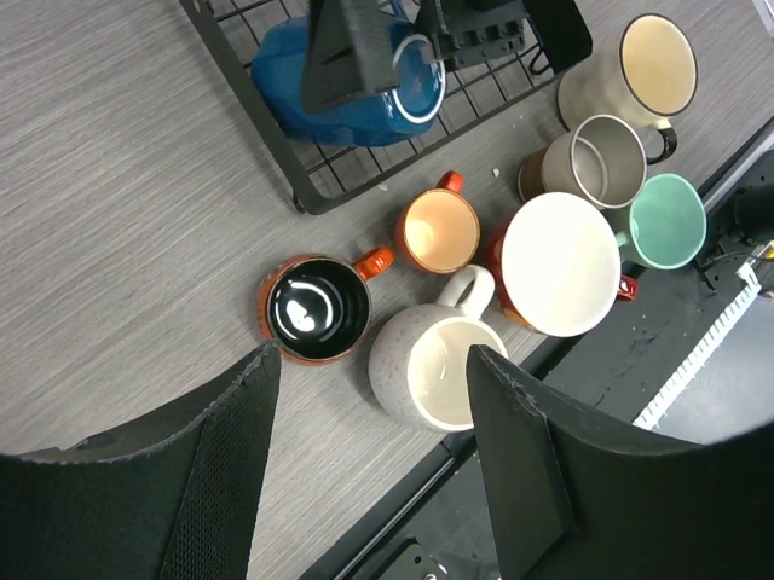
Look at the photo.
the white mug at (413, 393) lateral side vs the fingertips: right
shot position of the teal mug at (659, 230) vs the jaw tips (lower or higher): higher
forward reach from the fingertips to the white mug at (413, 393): 7 cm
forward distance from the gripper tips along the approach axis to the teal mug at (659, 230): 27 cm
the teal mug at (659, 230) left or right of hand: right
